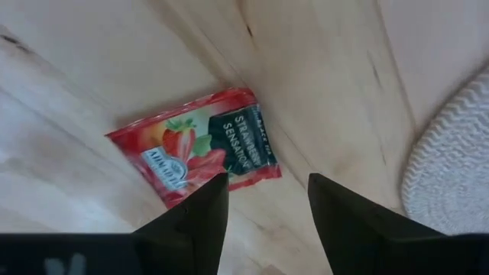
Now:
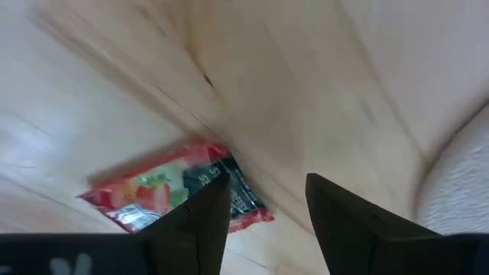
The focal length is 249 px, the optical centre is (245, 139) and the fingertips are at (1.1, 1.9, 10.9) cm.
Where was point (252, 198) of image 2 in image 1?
[267, 151]
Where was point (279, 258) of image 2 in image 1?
[278, 219]
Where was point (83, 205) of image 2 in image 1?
[107, 145]
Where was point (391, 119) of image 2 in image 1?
[394, 85]
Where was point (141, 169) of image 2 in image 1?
[172, 111]
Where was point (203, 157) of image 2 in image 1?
[230, 104]
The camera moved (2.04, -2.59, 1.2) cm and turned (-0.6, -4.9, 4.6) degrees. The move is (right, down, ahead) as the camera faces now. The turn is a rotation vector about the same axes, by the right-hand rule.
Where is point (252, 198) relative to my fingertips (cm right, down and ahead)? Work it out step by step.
In image 1: (267, 151)
Lens distortion: small
With the camera's turn undone = (267, 151) rotated by (0.6, 4.9, -4.6) degrees = (289, 146)
Shift in y = 146 - 198 = -52 px
Pixels from centre = 146 - 139 = 7 px
Depth = (focal length · move down - pixels from centre · move ahead) / shift = (249 · (-2.59) - 7 · 1.2) / (-52) = (-644.91 - 8.4) / (-52) = -653.31 / (-52) = 12.6 cm
Right of the camera = (x - centre x) · depth / focal length = (252 - 245) · 12.6 / 249 = 0.4 cm
Down from the camera = (y - centre y) · depth / focal length = (198 - 139) · 12.6 / 249 = 3.0 cm
From the fingertips = (right, down, depth) - fingertips = (0.4, 3.0, 12.6) - (1.1, 1.9, 10.9) = (-0.7, 1.1, 1.7) cm
Is that point where the fingertips would close? maybe
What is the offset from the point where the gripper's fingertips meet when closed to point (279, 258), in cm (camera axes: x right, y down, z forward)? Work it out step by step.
In image 1: (278, 219)
Lens distortion: small
With the camera's turn undone = (278, 219) rotated by (0.6, 4.9, -4.6) degrees = (306, 214)
Shift in y = 214 - 258 = -44 px
Pixels from centre = 214 - 139 = 75 px
Depth = (focal length · move down - pixels from centre · move ahead) / shift = (249 · (-2.59) - 75 · 1.2) / (-44) = (-644.91 - 90) / (-44) = -734.91 / (-44) = 16.7 cm
Right of the camera = (x - centre x) · depth / focal length = (279 - 245) · 16.7 / 249 = 2.3 cm
Down from the camera = (y - centre y) · depth / focal length = (258 - 139) · 16.7 / 249 = 8.0 cm
From the fingertips = (right, down, depth) - fingertips = (2.3, 8.0, 16.7) - (1.1, 1.9, 10.9) = (1.2, 6.1, 5.8) cm
Is that point where the fingertips would close? no
